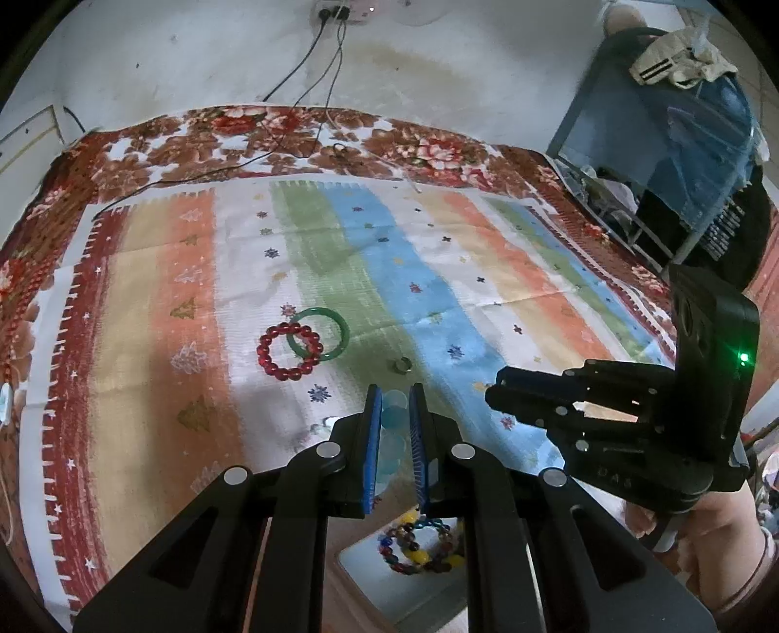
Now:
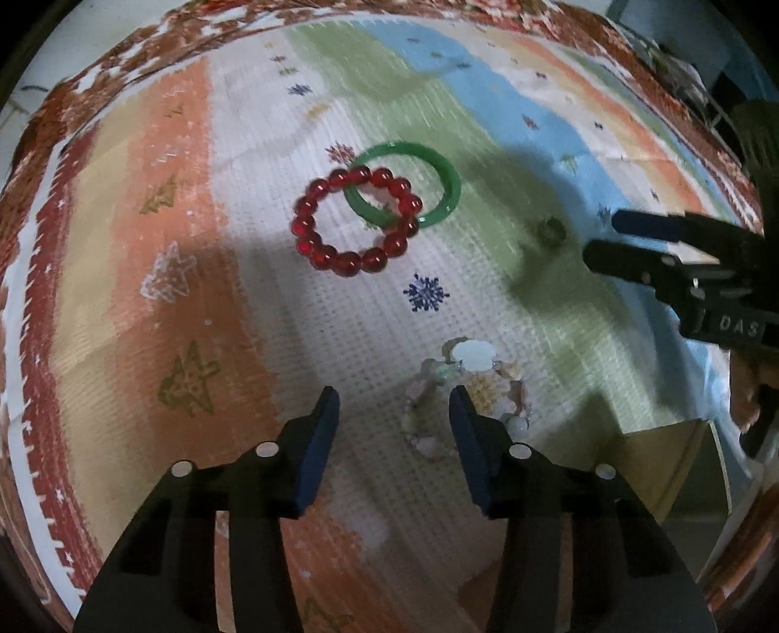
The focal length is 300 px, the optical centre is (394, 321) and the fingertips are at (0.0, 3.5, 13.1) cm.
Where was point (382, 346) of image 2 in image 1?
[293, 415]
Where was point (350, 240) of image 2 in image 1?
[285, 362]
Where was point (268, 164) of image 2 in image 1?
[249, 310]
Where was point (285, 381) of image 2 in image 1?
[246, 422]
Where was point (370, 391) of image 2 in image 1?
[285, 434]
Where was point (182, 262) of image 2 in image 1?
[198, 354]
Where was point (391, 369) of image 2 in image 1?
[296, 425]
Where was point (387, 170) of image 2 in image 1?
[309, 327]
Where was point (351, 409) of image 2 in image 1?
[275, 440]
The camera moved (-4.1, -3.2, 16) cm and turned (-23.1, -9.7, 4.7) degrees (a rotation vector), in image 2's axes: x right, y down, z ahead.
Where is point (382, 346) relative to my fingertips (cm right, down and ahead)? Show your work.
Match in image 1: (293, 415)
Lens distortion: too large to triangulate
Depth by eye ≈ 14.3 cm
Right of the camera = (x - centre x) × depth / focal length = (382 - 394) × 14.3 / 300 = -0.6 cm
Down from the camera = (y - centre y) × depth / focal length = (346 - 321) × 14.3 / 300 = 1.2 cm
From the fingertips = (right, down, depth) - fingertips = (-0.6, 1.2, 14.3) - (0.0, 3.5, 13.1) = (-0.6, -2.3, 1.2) cm
Is that point where the fingertips would close? no
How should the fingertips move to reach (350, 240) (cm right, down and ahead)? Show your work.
Match in image 1: (285, 362)
Lens distortion: too large to triangulate
Depth by eye ≈ 15.9 cm
Right of the camera = (x - centre x) × depth / focal length = (350 - 394) × 15.9 / 300 = -2.3 cm
Down from the camera = (y - centre y) × depth / focal length = (240 - 321) × 15.9 / 300 = -4.3 cm
From the fingertips = (right, down, depth) - fingertips = (-2.3, -4.3, 15.9) - (0.0, 3.5, 13.1) = (-2.3, -7.8, 2.8) cm
Is that point where the fingertips would close? no
